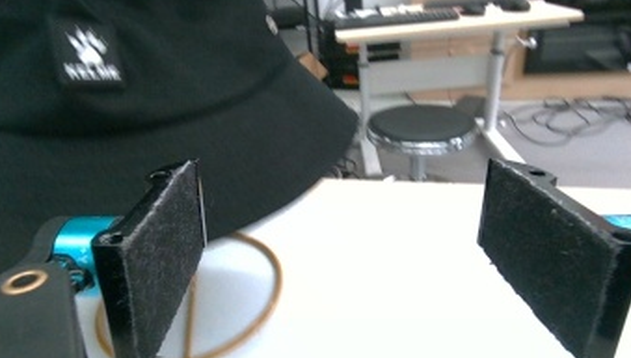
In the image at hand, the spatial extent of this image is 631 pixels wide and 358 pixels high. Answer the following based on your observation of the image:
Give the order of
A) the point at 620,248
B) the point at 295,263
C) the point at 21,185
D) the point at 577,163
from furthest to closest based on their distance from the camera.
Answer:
the point at 577,163 → the point at 295,263 → the point at 21,185 → the point at 620,248

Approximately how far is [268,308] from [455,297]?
0.489ft

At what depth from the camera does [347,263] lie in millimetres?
376

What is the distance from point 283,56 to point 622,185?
6.345ft

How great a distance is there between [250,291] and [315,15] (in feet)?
10.169

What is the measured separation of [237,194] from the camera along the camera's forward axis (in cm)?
20.0

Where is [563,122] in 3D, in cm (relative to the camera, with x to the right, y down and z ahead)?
(136.9, -31.5, 227.8)

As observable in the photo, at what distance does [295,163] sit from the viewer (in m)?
0.225

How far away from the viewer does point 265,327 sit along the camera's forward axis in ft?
1.049

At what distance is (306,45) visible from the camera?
3202mm

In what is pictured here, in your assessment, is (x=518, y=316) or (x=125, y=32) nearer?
(x=125, y=32)

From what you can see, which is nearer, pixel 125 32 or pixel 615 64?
pixel 125 32

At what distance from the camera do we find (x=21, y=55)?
0.197 m

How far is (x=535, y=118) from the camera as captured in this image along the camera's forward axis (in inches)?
92.41

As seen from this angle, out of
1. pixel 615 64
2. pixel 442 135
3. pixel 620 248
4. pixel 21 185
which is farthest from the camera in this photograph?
pixel 615 64

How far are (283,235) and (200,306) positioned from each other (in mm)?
115

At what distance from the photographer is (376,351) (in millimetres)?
291

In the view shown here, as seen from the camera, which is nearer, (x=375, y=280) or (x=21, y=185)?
(x=21, y=185)

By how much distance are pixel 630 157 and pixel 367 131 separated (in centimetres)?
144.1

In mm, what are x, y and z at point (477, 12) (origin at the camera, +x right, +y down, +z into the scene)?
(582, -601, 1461)

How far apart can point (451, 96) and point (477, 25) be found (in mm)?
1103

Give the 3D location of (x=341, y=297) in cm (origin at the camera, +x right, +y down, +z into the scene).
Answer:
(2.1, 9.8, 34.0)

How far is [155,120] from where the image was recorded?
20.0cm
